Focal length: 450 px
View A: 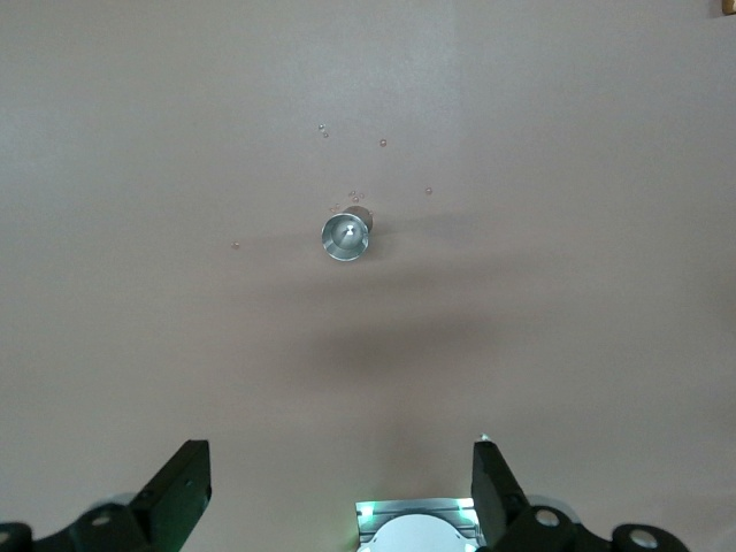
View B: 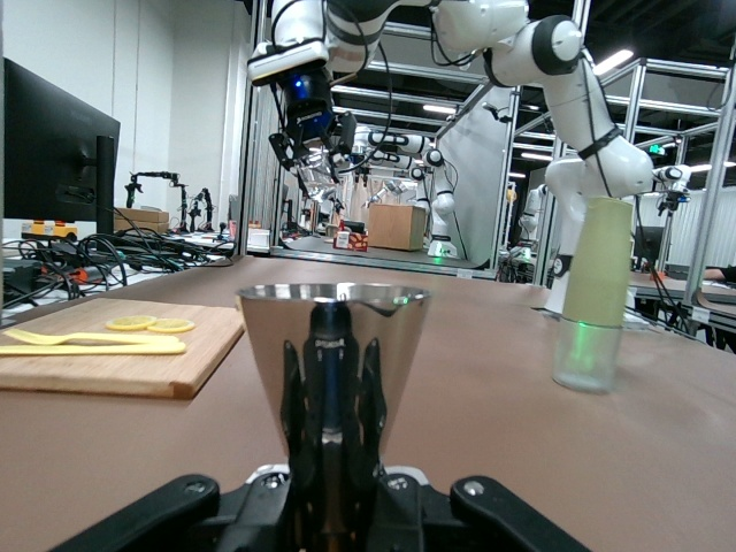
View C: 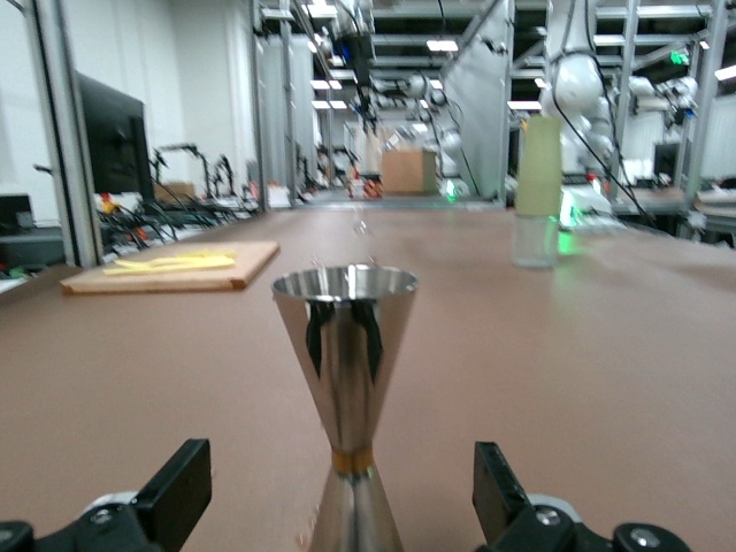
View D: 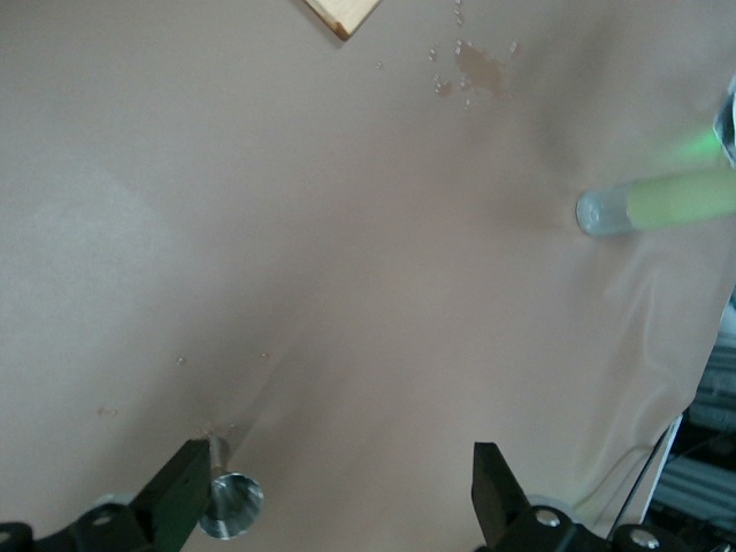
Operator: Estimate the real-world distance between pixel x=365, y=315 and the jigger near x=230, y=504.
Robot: About 24.2 cm apart.
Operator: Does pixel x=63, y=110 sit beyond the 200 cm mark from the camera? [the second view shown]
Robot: no
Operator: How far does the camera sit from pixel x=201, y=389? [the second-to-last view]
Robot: Its depth is about 31.9 cm.
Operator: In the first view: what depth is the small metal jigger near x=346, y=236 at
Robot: The small metal jigger near x=346, y=236 sits about 44.8 cm away.
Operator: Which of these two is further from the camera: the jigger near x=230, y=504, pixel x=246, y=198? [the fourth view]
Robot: That would be pixel x=246, y=198.
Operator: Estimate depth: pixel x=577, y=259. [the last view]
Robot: I'd say 68.8 cm.
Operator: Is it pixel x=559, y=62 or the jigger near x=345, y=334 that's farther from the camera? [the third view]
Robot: Pixel x=559, y=62 sits farther back.
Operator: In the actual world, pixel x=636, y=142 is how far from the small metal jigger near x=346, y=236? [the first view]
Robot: Roughly 35.8 cm.
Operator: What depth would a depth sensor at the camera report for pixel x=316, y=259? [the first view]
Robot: That's 57.1 cm.
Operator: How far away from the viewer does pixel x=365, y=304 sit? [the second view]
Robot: 8.3 cm, roughly.
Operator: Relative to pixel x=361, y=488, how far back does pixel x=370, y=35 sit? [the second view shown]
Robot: Just about 54.3 cm.
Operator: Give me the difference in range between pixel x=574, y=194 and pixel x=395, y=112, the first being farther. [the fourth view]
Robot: It's 14.9 cm farther away.
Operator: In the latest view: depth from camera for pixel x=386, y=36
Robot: Maybe 53.6 cm.
